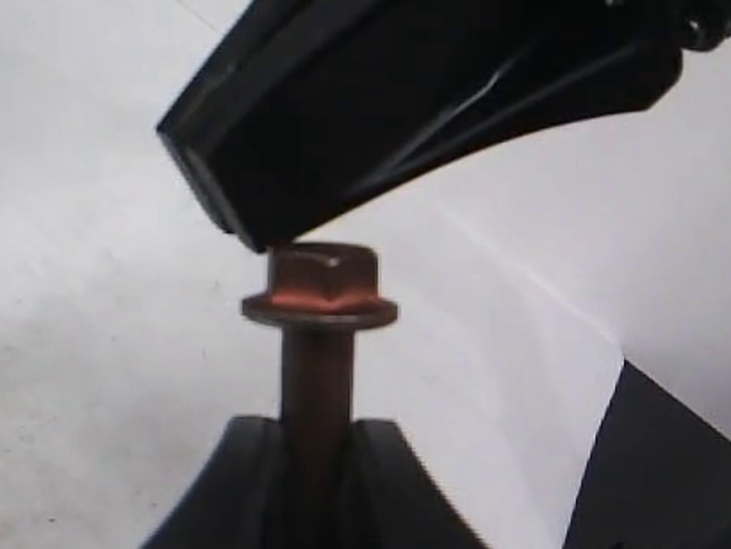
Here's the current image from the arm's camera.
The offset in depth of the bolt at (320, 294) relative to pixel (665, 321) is -63.9 cm.
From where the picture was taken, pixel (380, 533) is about 8.9 cm away.
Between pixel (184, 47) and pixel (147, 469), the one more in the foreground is pixel (147, 469).
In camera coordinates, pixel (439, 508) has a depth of 9.3 cm.
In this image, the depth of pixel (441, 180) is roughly 77.4 cm.
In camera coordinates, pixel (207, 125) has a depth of 11.2 cm.
